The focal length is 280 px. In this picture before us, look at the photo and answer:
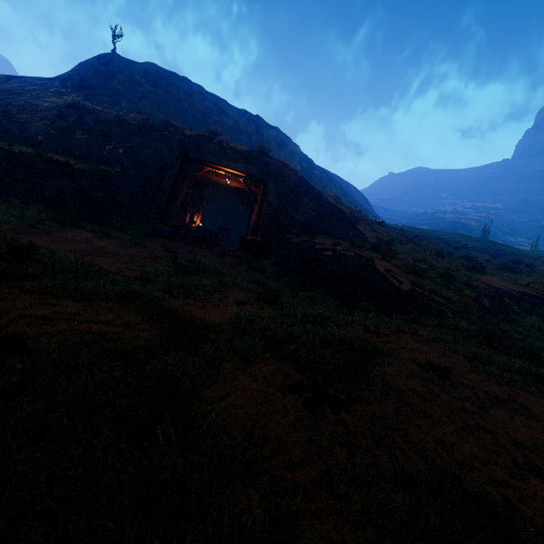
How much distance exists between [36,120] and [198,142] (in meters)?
10.2

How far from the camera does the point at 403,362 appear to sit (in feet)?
15.9

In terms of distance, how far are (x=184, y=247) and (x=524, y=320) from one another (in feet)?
49.4

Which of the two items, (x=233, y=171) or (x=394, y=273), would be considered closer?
(x=394, y=273)

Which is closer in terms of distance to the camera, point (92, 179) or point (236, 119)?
point (92, 179)

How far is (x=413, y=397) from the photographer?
3.54 meters

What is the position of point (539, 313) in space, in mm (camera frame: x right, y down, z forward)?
(11408, 1790, 12024)

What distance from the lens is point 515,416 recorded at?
380cm

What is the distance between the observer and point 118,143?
19328 millimetres

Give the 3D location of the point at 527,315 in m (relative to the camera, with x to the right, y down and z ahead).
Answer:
(10.70, 1.83, 11.83)

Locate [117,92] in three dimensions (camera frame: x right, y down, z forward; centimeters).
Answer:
(-1986, -2308, 3695)

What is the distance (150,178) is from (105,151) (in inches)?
121

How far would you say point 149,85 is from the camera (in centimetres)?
3958

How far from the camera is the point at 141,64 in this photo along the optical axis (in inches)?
1637

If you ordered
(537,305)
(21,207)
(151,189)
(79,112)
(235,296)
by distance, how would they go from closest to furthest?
1. (235,296)
2. (21,207)
3. (537,305)
4. (151,189)
5. (79,112)

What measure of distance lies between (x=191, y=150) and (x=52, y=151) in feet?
26.3

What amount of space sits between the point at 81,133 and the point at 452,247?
40.9m

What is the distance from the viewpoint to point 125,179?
16553 millimetres

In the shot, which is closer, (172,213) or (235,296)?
(235,296)

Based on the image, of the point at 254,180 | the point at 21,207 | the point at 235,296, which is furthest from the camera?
the point at 254,180

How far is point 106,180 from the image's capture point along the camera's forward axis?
14.9 m

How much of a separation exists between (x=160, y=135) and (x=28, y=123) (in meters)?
7.72

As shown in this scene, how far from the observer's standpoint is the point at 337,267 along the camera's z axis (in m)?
11.2
